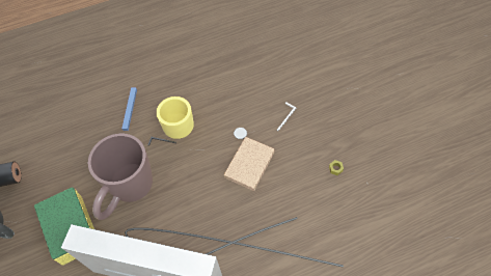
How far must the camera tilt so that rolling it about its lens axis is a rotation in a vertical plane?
61°
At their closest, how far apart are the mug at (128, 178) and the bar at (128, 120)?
59mm
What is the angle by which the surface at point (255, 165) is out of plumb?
90°
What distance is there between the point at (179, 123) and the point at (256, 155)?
127mm
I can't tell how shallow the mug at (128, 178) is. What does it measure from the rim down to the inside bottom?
76mm
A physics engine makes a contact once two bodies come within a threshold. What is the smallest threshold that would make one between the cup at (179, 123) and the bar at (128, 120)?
53mm
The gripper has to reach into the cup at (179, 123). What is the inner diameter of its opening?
43mm
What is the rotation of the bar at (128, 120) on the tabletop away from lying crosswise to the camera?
86°
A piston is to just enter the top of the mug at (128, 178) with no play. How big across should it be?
69mm
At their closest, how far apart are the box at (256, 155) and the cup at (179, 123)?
85mm
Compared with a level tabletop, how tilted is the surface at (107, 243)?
0°
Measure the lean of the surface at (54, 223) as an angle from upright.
90°
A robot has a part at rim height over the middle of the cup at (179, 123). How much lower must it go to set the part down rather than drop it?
41mm
